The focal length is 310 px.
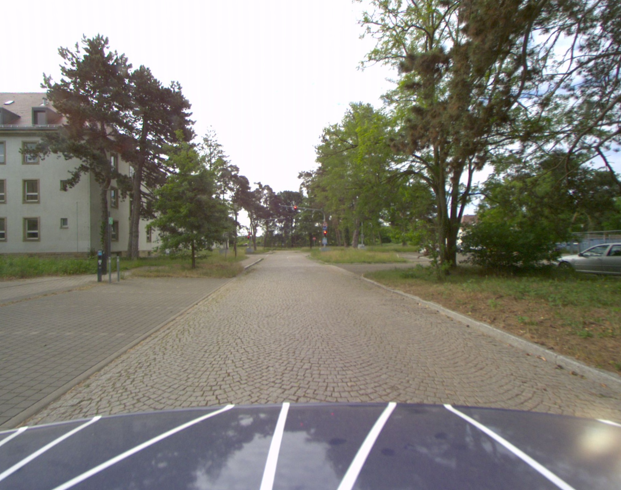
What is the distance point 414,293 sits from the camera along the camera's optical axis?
32.8ft

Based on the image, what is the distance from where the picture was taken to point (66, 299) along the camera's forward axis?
9.47m

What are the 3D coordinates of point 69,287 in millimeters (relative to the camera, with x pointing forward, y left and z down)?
(11580, 9463, 1680)

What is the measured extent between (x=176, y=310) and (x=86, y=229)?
24800mm

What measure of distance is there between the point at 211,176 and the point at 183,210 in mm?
2801

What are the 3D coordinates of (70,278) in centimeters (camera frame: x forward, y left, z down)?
(1417, 1152, 163)

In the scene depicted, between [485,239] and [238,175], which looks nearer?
[485,239]

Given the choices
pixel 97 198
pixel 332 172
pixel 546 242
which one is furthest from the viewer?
pixel 97 198

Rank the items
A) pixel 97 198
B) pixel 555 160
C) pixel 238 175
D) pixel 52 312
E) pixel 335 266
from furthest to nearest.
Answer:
1. pixel 238 175
2. pixel 97 198
3. pixel 335 266
4. pixel 555 160
5. pixel 52 312

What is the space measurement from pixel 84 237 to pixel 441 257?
2906 centimetres

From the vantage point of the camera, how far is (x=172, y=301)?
970cm

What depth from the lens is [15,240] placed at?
26217 mm

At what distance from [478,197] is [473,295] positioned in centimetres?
982

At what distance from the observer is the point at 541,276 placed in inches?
489

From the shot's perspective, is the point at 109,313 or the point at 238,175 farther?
the point at 238,175

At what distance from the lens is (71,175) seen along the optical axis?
26.7 meters

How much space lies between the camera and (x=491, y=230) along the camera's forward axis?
1375 cm

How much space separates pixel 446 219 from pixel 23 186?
34080 mm

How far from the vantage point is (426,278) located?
43.2ft

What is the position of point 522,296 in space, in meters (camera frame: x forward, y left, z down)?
(7.54, -4.75, 1.18)

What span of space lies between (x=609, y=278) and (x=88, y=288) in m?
18.5

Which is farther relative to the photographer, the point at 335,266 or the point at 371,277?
the point at 335,266

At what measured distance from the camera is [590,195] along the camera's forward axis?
34.9ft
